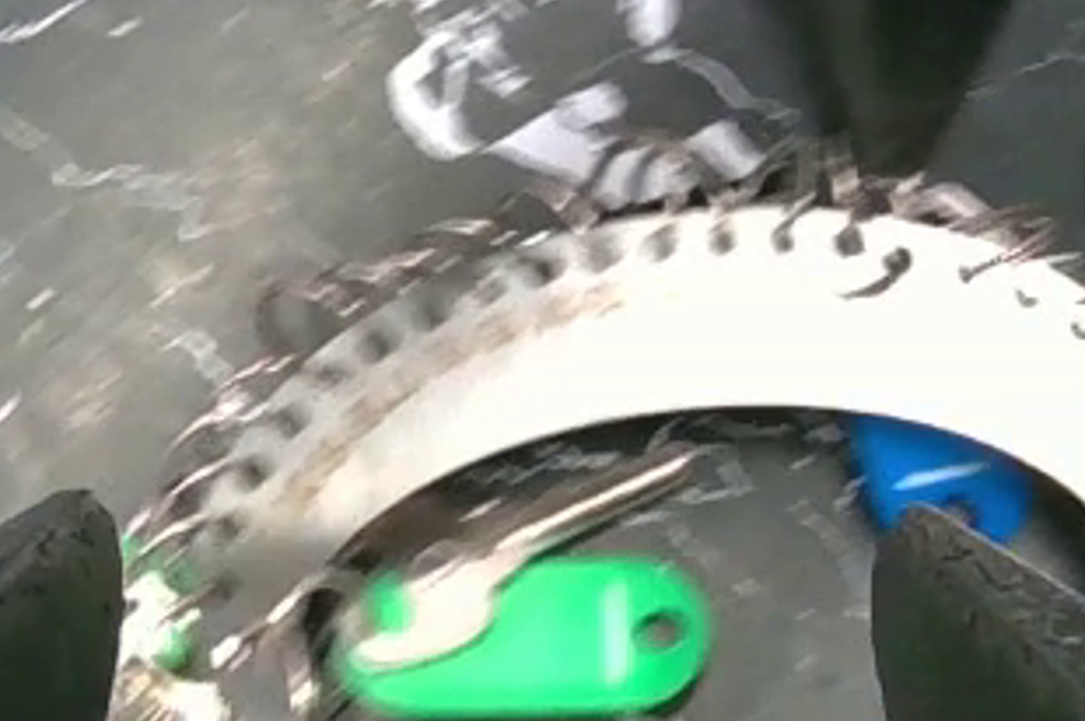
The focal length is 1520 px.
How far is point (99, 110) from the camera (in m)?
0.239
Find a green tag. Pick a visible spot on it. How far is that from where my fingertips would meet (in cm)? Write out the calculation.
Where the fingertips would meet: pixel (490, 528), depth ≈ 14.9 cm
Green tag: pixel (589, 649), depth ≈ 19.9 cm
Ahead = object depth - fingertip depth = 19.9 - 14.9 = 5.0 cm
Right of the fingertips ≈ 1.2 cm
Down from the fingertips ≈ 2.2 cm
Straight-line distance = √(ahead² + right² + down²) = √(5.0² + 1.2² + 2.2²) = 5.6 cm
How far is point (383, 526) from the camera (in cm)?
20.4
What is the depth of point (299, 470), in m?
0.201
